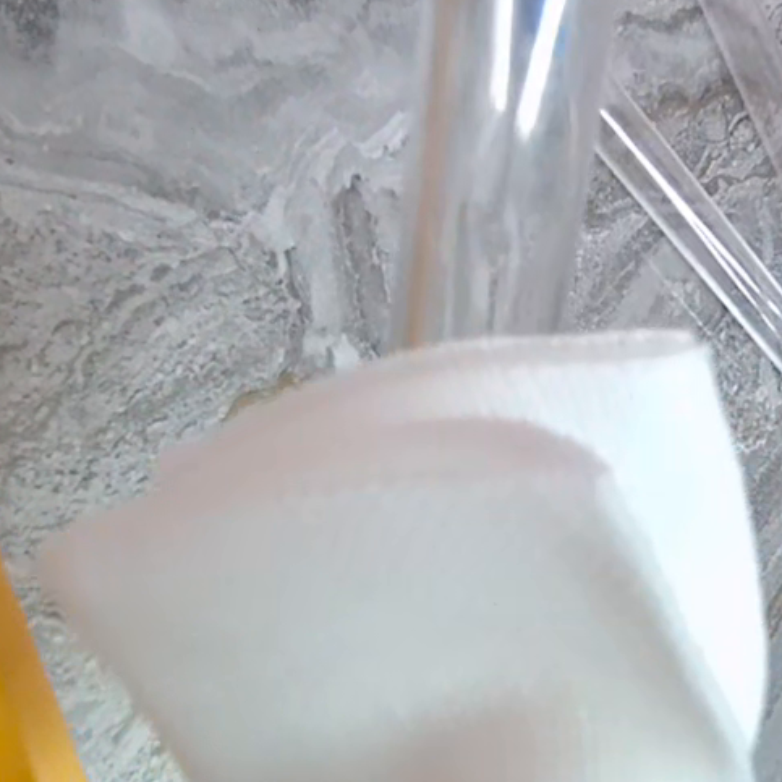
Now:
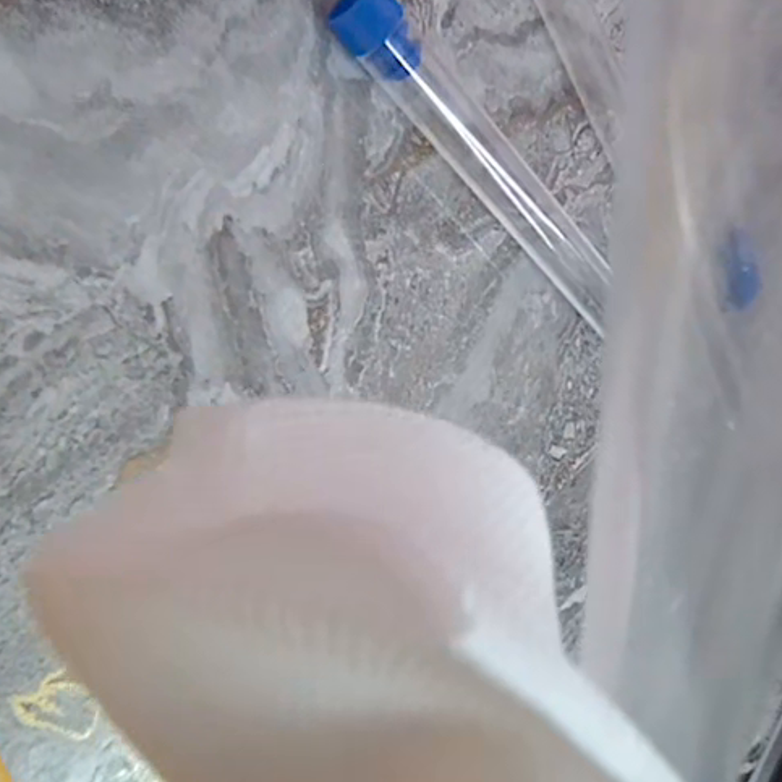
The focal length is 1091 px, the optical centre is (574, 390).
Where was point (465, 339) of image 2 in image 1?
[596, 319]
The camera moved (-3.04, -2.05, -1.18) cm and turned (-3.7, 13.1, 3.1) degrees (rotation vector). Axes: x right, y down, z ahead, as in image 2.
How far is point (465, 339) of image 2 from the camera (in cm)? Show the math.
Match in image 1: (596, 319)
Lens distortion: small
With the camera's turn undone = (596, 319) rotated by (3.7, -13.1, -3.1) degrees = (337, 251)
Disparity in x = 337 - 465 = -128 px
Pixels from centre = 337 - 574 = -237 px
Depth = (focal length * move right - pixels from centre * move ahead) / disparity = (1091 * (-3.04) - (-237) * (-1.18)) / (-128) = (-3316.64 - 279.66) / (-128) = -3596.3 / (-128) = 28.1 cm
